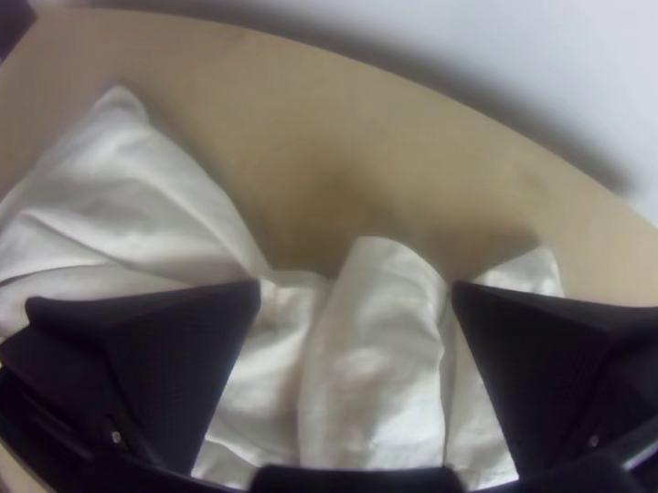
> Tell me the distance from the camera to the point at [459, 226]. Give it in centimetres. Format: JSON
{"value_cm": 19.6}
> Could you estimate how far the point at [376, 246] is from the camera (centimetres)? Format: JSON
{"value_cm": 16.0}
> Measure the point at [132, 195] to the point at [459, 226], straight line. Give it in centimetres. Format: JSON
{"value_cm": 22.6}
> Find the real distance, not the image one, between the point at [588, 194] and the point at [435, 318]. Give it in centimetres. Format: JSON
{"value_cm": 19.0}
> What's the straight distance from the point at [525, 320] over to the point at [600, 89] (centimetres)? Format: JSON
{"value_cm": 32.5}
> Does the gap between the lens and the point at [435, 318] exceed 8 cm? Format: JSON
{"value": true}
